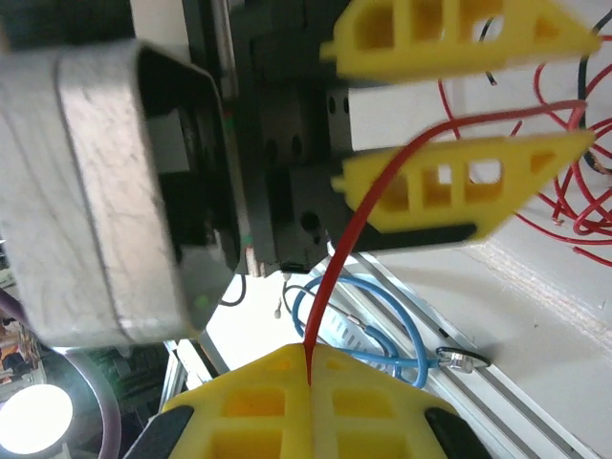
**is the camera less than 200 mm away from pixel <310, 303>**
no

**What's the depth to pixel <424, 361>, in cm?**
Depth: 35 cm.

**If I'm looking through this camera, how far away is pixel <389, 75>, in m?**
Its depth is about 0.10 m.

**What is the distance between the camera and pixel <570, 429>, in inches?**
Close to 11 in.

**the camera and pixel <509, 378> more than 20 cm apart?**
yes

